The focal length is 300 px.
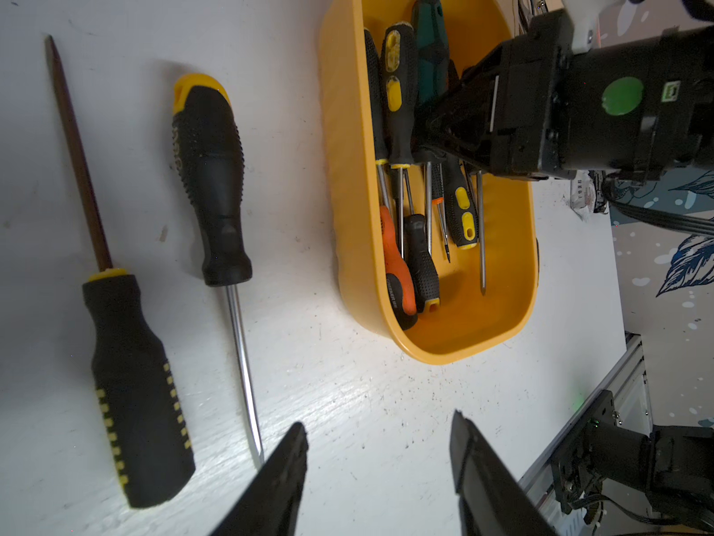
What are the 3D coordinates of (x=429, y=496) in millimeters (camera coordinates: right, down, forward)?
(60, 175, 245)

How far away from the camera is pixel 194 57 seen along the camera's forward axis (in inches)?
6.59

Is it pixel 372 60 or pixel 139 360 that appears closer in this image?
pixel 139 360

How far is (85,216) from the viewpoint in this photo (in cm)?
14.0

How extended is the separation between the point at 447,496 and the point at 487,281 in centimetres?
17.7

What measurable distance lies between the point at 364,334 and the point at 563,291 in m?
0.333

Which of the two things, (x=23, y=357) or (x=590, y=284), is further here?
(x=590, y=284)

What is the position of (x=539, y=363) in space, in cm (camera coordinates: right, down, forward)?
(22.3, 10.9, 35.0)

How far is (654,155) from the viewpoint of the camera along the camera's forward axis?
0.110m

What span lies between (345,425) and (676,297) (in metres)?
0.691

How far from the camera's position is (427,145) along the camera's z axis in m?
0.197

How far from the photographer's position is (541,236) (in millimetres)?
367

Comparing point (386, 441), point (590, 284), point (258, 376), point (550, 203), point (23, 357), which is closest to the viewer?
point (23, 357)

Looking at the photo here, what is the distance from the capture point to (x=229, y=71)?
177mm

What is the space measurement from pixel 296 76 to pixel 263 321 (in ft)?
0.485

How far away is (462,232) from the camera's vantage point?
0.821 ft

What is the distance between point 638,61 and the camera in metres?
0.113
